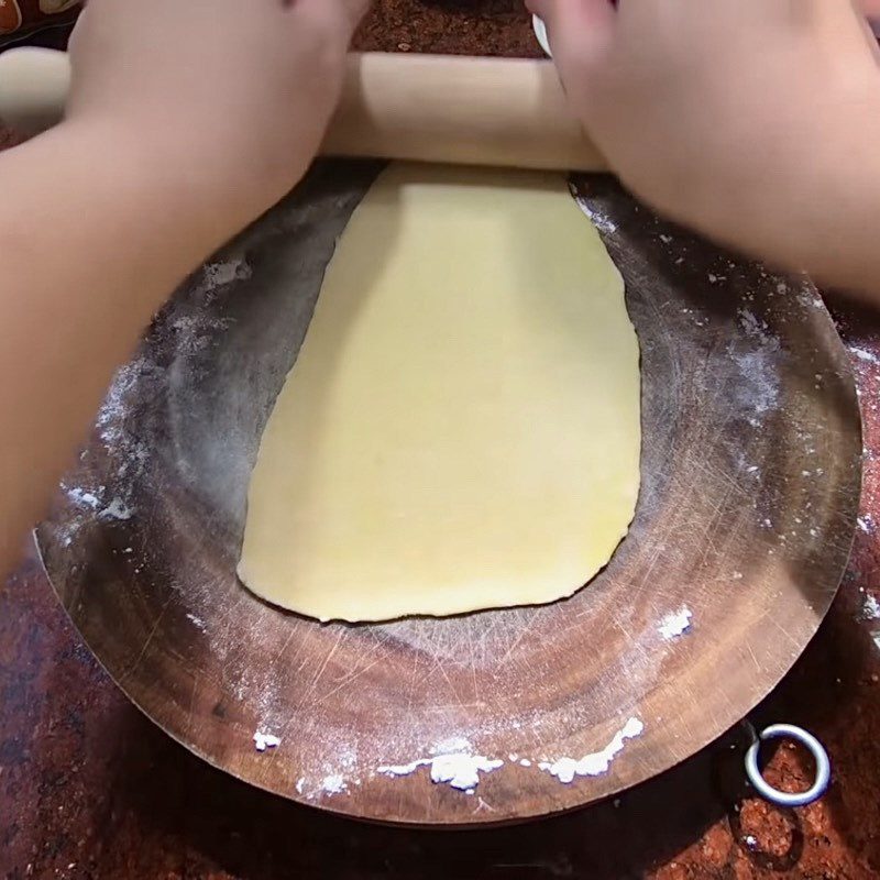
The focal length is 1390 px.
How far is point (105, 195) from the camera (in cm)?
45.0
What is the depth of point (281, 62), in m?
0.520
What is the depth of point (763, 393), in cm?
58.7
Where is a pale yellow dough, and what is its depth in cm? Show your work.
Pixel: (450, 409)
Opposite edges: (367, 617), (546, 175)
Span in the image = sqrt((546 - 367)^2 + (617 - 175)^2) = 477 px
True span: about 20.0 cm
Depth = focal length * true span / span in the image = 1390 * 20.0 / 477 = 58.3 cm
